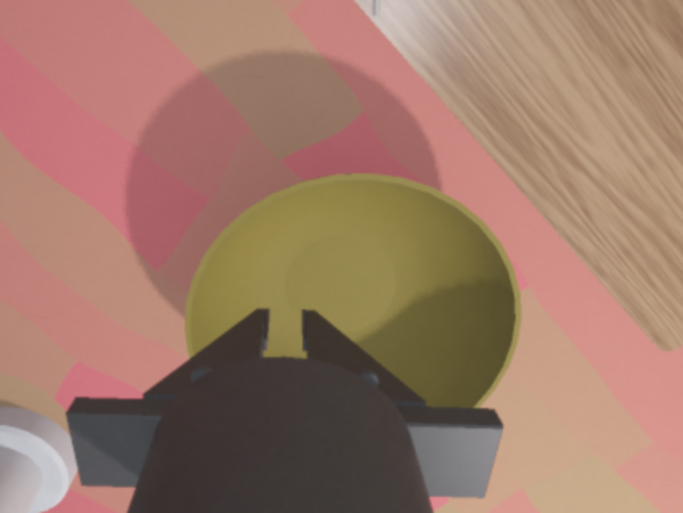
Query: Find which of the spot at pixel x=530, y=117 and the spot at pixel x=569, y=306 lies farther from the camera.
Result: spot at pixel x=569, y=306
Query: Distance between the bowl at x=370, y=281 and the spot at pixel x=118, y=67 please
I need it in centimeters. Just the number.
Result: 19.5
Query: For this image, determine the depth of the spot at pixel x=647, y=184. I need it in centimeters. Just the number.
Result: 29.3
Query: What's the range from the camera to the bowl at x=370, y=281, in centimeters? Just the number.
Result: 29.6
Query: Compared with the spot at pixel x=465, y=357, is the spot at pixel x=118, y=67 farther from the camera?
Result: No.
